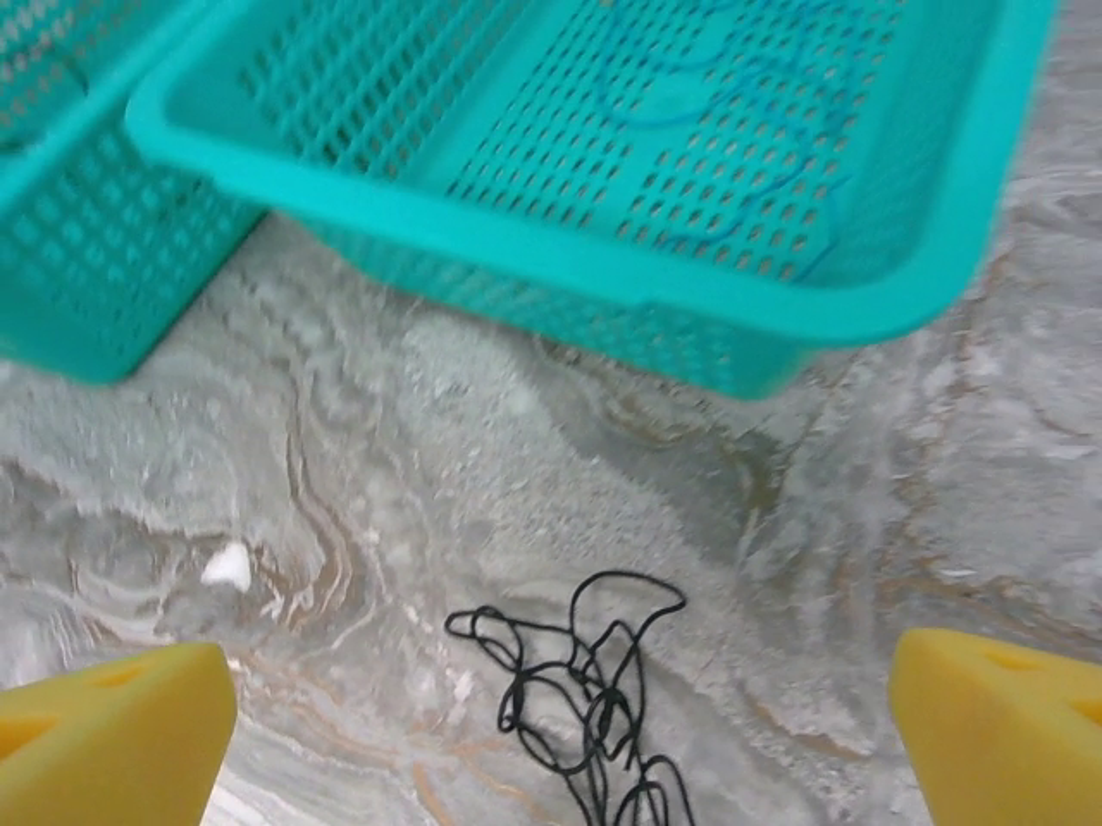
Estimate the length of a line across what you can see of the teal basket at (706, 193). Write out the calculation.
Actual size ≈ 19.0 cm
Edges: (253, 198), (997, 198)
Size in pixels = 997 − 253 = 744 px
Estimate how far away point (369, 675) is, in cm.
22.6
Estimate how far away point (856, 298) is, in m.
0.14
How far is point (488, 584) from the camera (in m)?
0.23
